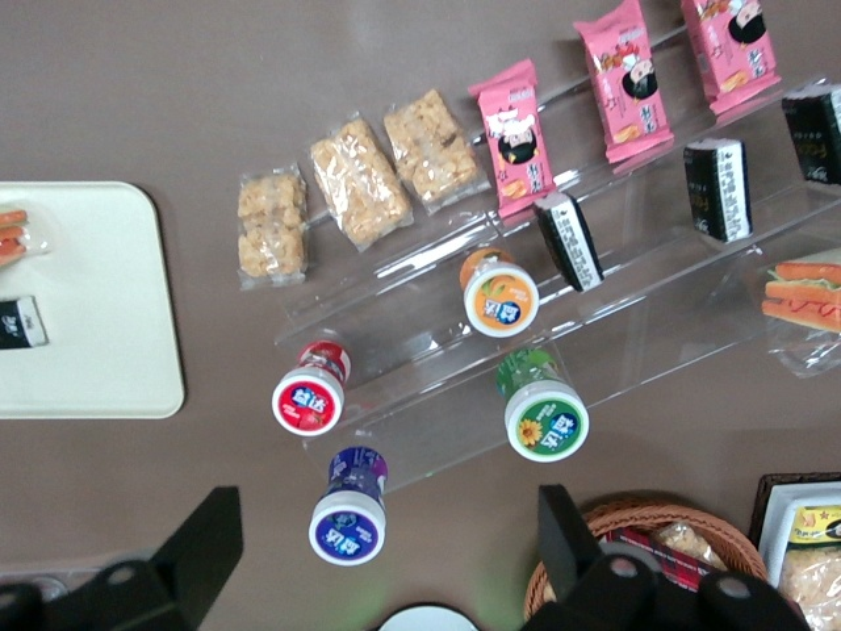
Question: Which is horizontally closer to the image's right edge, the orange bottle seen at 500,292 or the purple bottle seen at 351,506?
Answer: The orange bottle

Question: Filling the blank in 'the orange bottle seen at 500,292 is to the ___ of the red bottle seen at 310,388', which word makes it true, right or left?
Answer: Right

Question: Counting pixel rows from the top of the image, which of the red bottle seen at 310,388 or the orange bottle seen at 500,292 has the higher row index?
Answer: The red bottle

